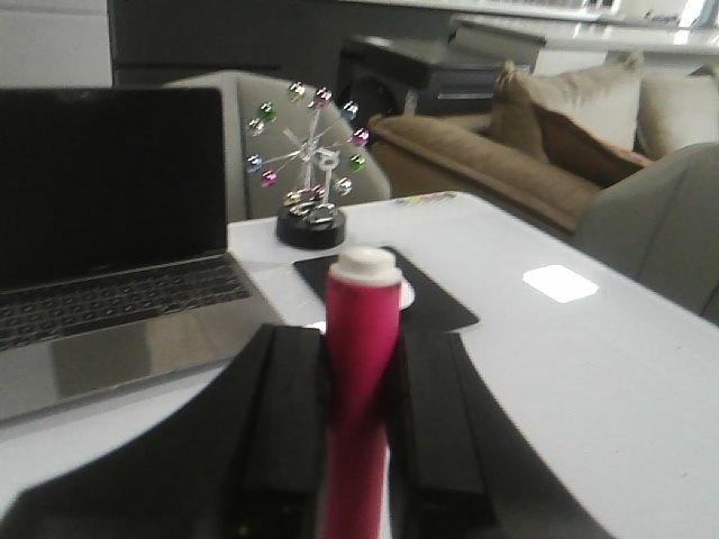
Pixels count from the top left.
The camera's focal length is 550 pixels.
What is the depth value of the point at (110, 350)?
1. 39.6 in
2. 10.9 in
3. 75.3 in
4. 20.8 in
4.
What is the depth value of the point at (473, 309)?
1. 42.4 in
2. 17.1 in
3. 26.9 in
3.
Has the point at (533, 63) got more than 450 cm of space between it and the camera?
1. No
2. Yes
1.
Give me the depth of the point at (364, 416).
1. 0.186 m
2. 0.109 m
2.
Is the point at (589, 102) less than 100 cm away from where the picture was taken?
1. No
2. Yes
1.
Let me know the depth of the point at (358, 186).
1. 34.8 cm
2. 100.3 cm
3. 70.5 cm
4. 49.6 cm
2.
